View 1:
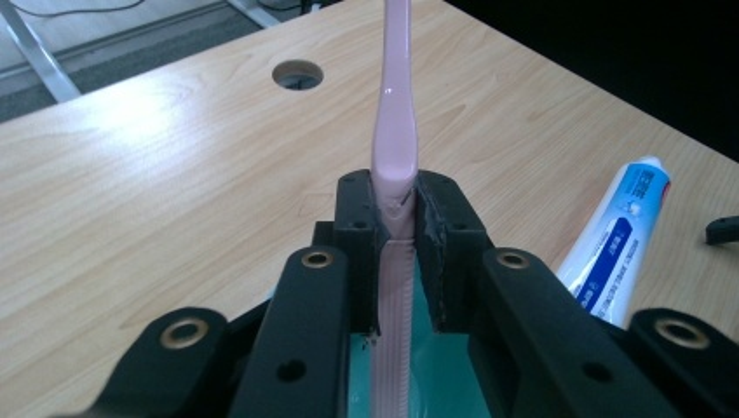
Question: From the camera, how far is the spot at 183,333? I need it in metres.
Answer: 0.061 m

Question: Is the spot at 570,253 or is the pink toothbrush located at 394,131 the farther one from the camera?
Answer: the spot at 570,253

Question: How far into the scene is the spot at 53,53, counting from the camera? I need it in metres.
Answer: 1.255 m

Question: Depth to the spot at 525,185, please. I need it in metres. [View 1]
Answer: 0.313 m

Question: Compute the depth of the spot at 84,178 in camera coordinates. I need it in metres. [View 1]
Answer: 0.271 m

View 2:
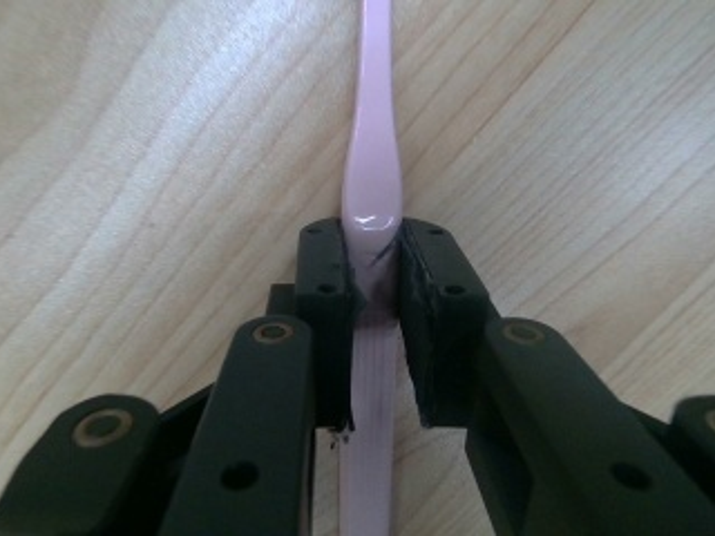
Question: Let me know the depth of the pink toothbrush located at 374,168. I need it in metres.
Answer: 0.093 m

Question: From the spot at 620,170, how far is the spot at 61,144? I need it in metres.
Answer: 0.127 m

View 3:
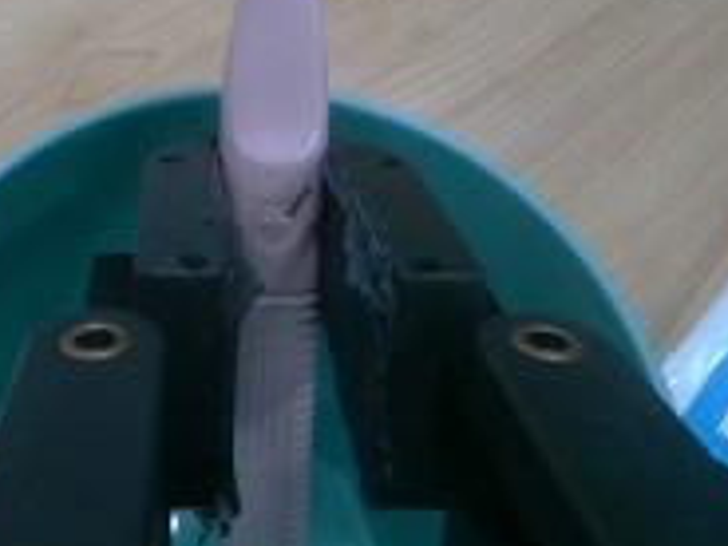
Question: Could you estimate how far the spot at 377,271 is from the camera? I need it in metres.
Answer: 0.084 m

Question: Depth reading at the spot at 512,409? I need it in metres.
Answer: 0.072 m

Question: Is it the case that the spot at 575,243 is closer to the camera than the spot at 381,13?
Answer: yes

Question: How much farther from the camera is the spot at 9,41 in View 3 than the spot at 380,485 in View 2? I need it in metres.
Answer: 0.116 m

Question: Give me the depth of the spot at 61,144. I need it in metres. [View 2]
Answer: 0.102 m

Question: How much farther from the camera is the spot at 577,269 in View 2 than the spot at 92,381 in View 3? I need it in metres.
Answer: 0.053 m

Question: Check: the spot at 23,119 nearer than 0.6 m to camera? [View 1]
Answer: yes

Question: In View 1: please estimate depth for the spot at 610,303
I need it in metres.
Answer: 0.233 m

